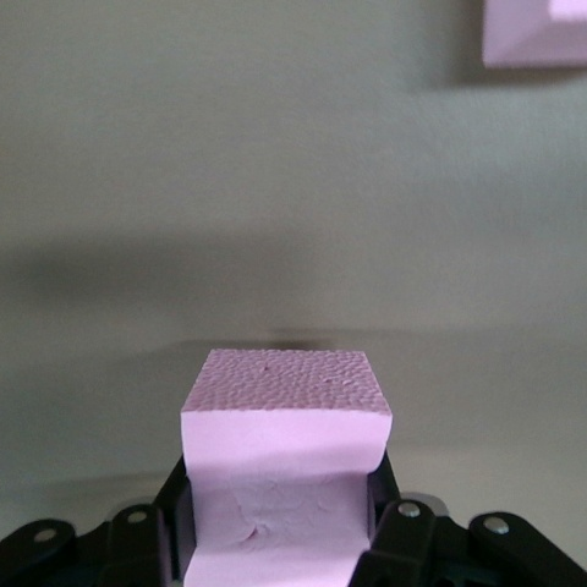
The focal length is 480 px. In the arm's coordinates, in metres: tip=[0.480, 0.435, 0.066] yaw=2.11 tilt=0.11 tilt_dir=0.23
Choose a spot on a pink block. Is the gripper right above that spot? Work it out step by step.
Pink block: at (528, 33)
Where the gripper would land: (284, 467)
Error right in the picture ≈ 0.083 m
Error up in the picture ≈ 0.144 m
Picture right, in the arm's axes = (cos(yaw), sin(yaw)) = (cos(2.11), sin(2.11)) = (-0.513, 0.858)
Picture up, in the arm's axes = (-sin(yaw), cos(yaw)) = (-0.858, -0.513)
Move = error right × picture right + error up × picture up = 0.083 × (-0.513, 0.858) + 0.144 × (-0.858, -0.513) = (-0.166, -0.003) m
Target = tip + move = (0.480, 0.435) + (-0.166, -0.003) = (0.314, 0.432) m
Length of the move = √((-0.166)² + (-0.003)²) = 0.166 m
Lined up (within 0.02 m)? 0.166 ≥ 0.02, so no
